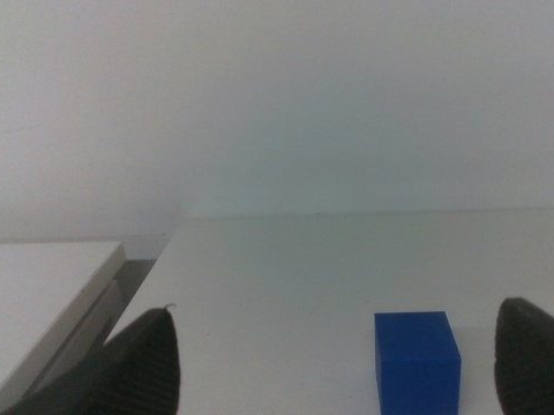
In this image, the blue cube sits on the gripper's right.
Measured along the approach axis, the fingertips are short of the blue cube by 16.4 centimeters.
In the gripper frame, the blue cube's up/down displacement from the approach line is 12.6 centimeters down.
